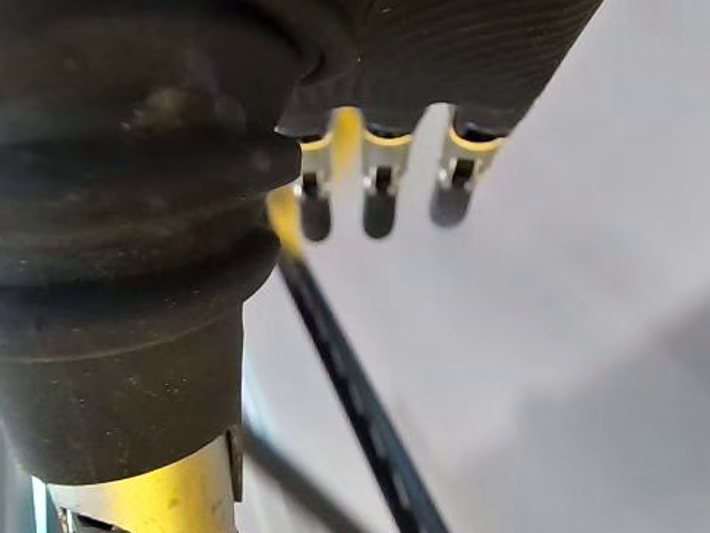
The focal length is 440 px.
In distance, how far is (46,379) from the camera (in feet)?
0.199

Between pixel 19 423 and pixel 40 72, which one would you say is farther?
pixel 19 423

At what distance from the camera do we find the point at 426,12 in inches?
2.76

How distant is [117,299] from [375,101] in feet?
0.201

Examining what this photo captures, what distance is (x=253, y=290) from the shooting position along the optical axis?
0.070 m

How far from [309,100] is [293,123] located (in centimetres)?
2.1

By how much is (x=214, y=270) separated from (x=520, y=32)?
6.4 centimetres

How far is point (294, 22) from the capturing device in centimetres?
5.8

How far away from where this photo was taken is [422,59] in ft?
0.264

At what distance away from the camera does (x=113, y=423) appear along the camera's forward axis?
0.220 feet

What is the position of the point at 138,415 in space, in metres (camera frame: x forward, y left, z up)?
(0.068, 0.035, -0.024)

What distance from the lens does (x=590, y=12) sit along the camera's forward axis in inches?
3.15

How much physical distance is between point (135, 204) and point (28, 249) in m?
0.015

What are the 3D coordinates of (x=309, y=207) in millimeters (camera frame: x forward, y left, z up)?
(174, 18, 23)

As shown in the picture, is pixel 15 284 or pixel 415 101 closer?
pixel 15 284

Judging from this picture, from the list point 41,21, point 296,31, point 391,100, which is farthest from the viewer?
point 391,100

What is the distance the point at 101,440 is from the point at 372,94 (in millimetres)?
78

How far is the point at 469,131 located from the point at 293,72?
80 millimetres

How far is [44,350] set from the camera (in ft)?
0.179

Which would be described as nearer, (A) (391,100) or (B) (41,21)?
(B) (41,21)

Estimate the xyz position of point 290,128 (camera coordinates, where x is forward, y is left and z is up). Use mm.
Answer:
(113, 17, 35)

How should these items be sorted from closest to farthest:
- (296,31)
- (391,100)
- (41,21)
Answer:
(41,21) → (296,31) → (391,100)

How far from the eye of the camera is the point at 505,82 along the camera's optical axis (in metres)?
0.089
